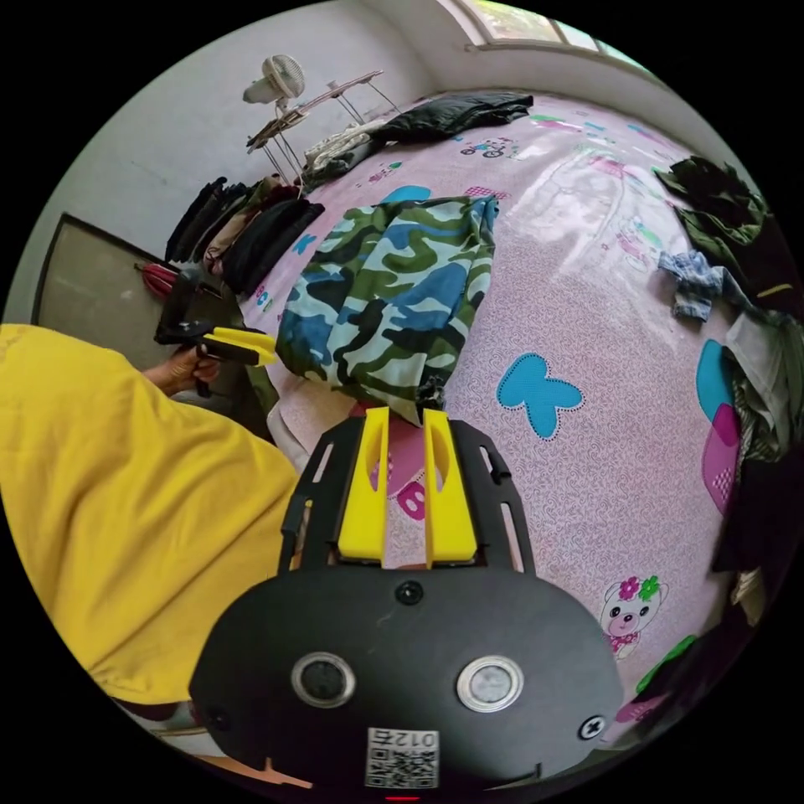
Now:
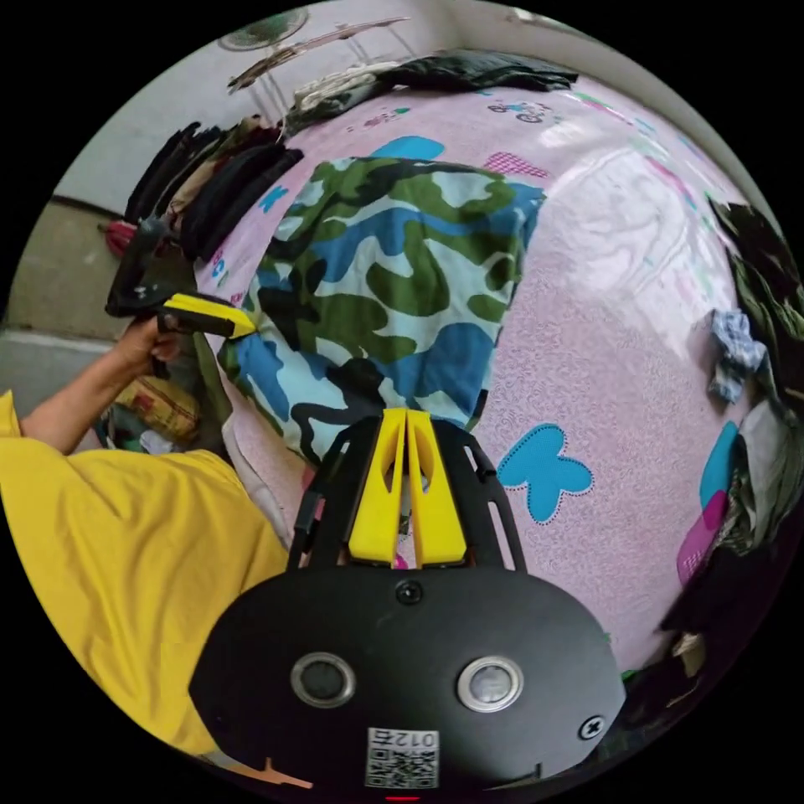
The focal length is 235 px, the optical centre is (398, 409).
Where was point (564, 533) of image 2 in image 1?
[571, 448]
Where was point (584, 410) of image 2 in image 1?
[558, 341]
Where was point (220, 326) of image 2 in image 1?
moved
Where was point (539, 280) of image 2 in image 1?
[507, 266]
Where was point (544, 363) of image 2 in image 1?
[518, 315]
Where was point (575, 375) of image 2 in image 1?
[544, 318]
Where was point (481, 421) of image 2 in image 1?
[478, 358]
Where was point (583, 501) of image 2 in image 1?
[580, 415]
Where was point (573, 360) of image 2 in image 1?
[539, 309]
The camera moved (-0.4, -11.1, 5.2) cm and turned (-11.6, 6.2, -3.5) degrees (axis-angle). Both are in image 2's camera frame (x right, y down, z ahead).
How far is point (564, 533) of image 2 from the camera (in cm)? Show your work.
Match in image 1: (571, 448)
Lens distortion: too large to triangulate
Estimated depth: about 17.3 cm
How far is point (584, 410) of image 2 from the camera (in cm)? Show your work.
Match in image 1: (558, 341)
Lens distortion: too large to triangulate
Estimated depth: about 17.1 cm
